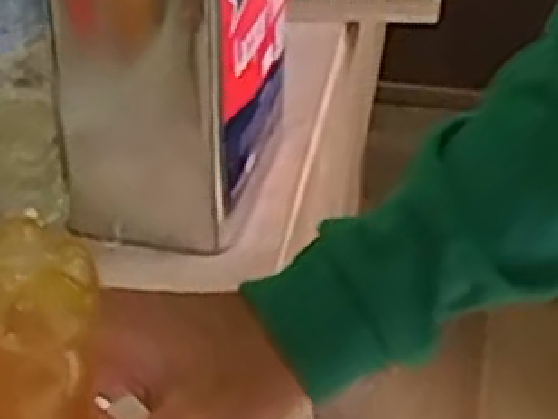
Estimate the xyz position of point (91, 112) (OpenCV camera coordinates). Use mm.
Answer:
(-121, -63, 701)

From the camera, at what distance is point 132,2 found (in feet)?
2.445

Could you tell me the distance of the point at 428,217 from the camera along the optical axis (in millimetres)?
398

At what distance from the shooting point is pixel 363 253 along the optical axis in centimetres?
40.5

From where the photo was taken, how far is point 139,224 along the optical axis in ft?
2.086

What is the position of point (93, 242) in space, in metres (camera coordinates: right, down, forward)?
(-0.109, 0.019, 0.635)

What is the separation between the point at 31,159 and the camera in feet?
2.058

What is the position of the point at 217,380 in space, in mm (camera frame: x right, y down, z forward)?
(-22, 61, 390)

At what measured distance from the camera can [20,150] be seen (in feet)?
2.056

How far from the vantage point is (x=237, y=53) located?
58.7 centimetres

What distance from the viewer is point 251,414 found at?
1.286ft

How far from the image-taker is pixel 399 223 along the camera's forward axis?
1.323ft
